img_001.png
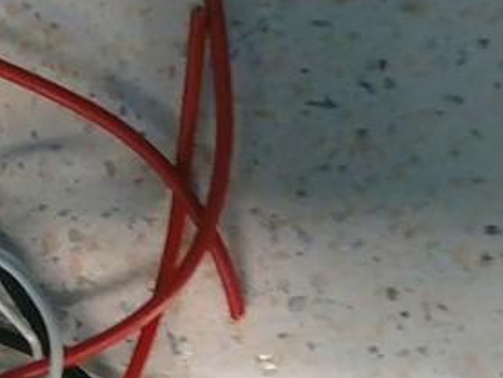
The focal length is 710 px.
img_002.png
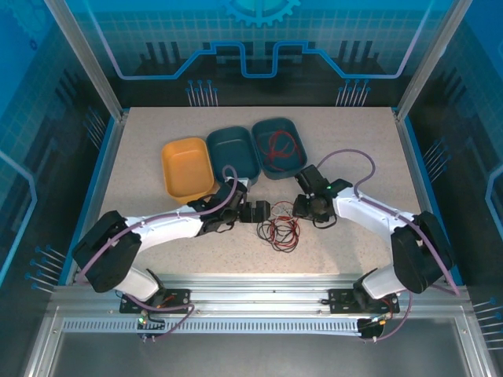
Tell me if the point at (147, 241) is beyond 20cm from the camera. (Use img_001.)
no

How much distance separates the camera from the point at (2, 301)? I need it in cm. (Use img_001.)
13.0

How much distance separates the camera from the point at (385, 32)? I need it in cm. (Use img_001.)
12.9

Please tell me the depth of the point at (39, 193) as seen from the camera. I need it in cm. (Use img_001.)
13.9

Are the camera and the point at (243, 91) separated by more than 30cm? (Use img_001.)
no

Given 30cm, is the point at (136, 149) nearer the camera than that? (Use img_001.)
yes

